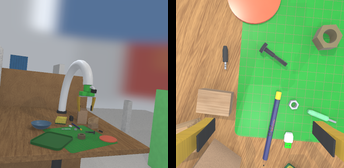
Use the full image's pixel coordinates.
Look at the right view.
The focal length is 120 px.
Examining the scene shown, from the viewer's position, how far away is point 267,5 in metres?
0.226

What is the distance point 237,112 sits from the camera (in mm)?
240

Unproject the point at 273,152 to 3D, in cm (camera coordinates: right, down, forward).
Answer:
(2.7, 13.7, 24.7)

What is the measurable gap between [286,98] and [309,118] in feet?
0.193

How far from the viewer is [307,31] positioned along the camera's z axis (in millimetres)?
235

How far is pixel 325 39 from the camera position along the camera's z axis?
237mm

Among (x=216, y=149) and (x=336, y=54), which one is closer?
(x=216, y=149)

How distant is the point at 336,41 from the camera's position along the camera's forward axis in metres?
0.217

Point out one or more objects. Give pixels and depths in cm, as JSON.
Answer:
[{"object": "pencil", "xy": [271, 126], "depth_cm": 23.3}, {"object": "bolt", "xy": [272, 54], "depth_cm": 22.2}, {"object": "nut", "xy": [295, 106], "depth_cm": 23.7}, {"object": "plug", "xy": [288, 139], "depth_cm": 23.6}, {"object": "block", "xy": [214, 102], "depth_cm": 21.3}]

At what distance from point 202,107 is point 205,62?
85 millimetres

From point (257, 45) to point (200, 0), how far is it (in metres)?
0.135

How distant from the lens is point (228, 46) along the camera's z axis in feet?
0.765

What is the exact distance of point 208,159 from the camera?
189 millimetres

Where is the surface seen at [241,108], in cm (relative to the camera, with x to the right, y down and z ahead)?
(-3.7, 4.8, 23.9)

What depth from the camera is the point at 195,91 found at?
0.236 m

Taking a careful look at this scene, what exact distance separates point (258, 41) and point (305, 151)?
0.235m
